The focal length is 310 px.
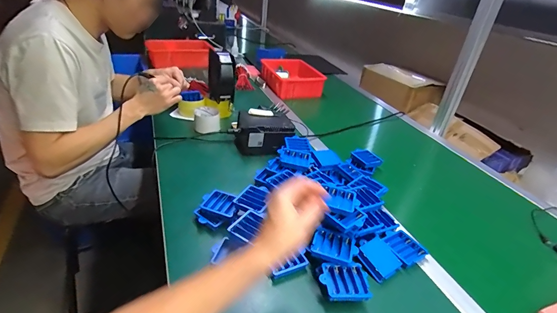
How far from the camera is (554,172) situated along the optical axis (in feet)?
4.072

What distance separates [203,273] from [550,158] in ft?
5.080

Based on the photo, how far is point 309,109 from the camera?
1.347 meters

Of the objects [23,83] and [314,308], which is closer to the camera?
[314,308]

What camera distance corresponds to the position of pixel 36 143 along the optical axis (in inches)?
27.06

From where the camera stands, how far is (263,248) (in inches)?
15.27

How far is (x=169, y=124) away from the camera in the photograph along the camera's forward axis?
97.1 centimetres

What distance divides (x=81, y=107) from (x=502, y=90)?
5.253 ft

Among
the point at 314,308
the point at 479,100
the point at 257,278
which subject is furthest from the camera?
the point at 479,100

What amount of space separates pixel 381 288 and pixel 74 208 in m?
0.834

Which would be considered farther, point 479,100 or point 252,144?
point 479,100

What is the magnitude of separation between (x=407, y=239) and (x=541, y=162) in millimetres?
1144

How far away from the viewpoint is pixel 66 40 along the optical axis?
72.6cm

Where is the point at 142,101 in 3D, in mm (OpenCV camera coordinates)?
(-363, -147, 834)

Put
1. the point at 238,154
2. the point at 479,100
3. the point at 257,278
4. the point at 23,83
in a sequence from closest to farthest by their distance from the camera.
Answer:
the point at 257,278 → the point at 23,83 → the point at 238,154 → the point at 479,100

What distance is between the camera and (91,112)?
0.807 m

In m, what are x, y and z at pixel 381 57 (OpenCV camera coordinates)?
(0.773, -0.745, 2.375)

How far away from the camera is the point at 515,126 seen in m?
1.387

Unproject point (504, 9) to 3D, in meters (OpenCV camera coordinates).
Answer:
(0.898, -0.586, 1.260)

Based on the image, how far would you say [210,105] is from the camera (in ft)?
3.289

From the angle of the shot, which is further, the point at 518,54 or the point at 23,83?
the point at 518,54

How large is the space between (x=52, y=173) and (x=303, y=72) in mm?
1102

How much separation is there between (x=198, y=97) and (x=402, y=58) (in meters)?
1.799
